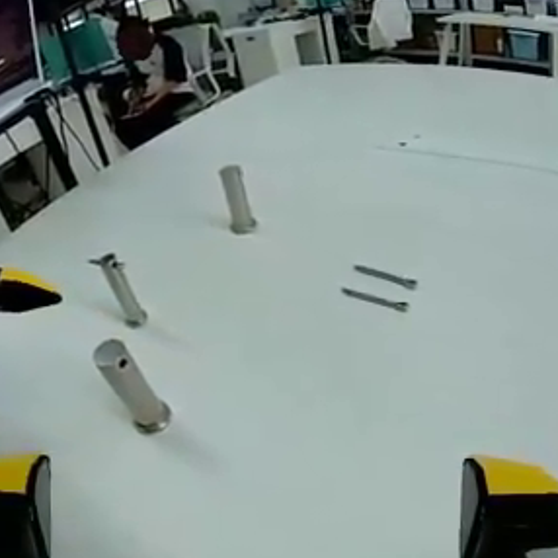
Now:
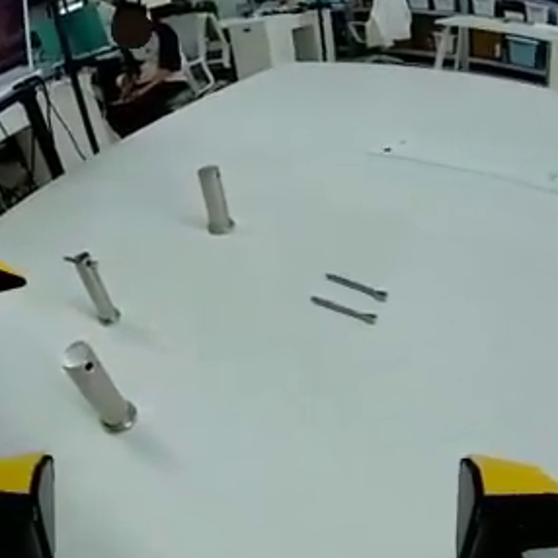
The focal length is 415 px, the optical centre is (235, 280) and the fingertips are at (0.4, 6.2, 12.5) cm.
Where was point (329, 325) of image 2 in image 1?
[359, 316]
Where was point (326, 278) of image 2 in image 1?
[355, 269]
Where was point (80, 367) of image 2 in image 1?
[114, 365]
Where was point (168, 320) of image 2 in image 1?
[194, 321]
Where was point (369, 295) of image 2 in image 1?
[399, 284]
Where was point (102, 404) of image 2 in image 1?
[136, 405]
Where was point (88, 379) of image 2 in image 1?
[122, 378]
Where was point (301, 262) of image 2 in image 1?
[326, 256]
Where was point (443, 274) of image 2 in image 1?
[468, 261]
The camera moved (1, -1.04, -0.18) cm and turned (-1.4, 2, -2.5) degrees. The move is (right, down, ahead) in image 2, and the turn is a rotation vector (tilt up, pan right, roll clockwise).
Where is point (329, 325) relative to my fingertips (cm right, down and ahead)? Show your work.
Match in image 1: (359, 316)
Lens distortion: too large to triangulate
Estimated depth ≈ 28.1 cm
Right of the camera = (x - centre x) * depth / focal length = (329 - 235) * 28.1 / 415 = 6.4 cm
Down from the camera = (y - centre y) * depth / focal length = (325 - 280) * 28.1 / 415 = 3.0 cm
From the fingertips = (right, down, depth) - fingertips = (6.4, 3.0, 28.1) - (0.4, 6.2, 12.5) = (6.0, -3.2, 15.6) cm
Between the fingers? no
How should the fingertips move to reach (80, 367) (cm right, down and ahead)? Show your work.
Match in image 1: (114, 365)
Lens distortion: too large to triangulate
Estimated depth ≈ 20.6 cm
Right of the camera ≈ -8.2 cm
Down from the camera ≈ 4.6 cm
From the fingertips = (right, down, depth) - fingertips = (-8.2, 4.6, 20.6) - (0.4, 6.2, 12.5) = (-8.6, -1.6, 8.1) cm
Between the fingers? no
